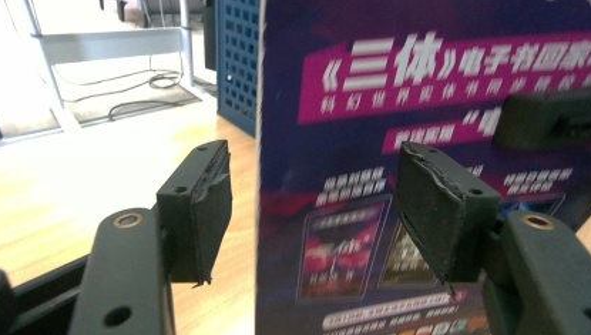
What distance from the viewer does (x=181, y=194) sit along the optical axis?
72mm

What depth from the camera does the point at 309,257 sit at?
0.457ft

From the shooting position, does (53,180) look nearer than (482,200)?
No

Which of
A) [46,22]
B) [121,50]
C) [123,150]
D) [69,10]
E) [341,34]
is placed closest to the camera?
[341,34]

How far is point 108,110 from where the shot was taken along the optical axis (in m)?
1.673

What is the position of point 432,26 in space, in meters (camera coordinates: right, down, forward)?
(0.047, -0.049, 0.107)

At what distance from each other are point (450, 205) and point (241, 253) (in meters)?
0.230

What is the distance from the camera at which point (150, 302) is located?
0.050 meters

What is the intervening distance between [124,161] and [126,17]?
131.19 inches

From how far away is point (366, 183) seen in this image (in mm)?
130

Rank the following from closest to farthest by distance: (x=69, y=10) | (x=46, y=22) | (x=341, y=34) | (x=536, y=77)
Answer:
(x=341, y=34)
(x=536, y=77)
(x=46, y=22)
(x=69, y=10)

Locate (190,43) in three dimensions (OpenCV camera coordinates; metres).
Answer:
(-0.636, -0.748, 1.859)

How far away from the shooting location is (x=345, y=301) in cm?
16.1

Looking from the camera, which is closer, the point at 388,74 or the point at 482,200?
the point at 482,200

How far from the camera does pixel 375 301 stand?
0.167m

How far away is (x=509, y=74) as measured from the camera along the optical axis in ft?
0.404

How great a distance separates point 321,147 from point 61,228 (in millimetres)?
275

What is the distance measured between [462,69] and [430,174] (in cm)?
5.9

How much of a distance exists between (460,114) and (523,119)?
26 mm

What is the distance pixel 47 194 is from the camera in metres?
0.303

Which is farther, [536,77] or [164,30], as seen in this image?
[164,30]

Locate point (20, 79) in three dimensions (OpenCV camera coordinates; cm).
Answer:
(-165.3, -53.1, 184.2)

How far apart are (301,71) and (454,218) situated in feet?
0.207
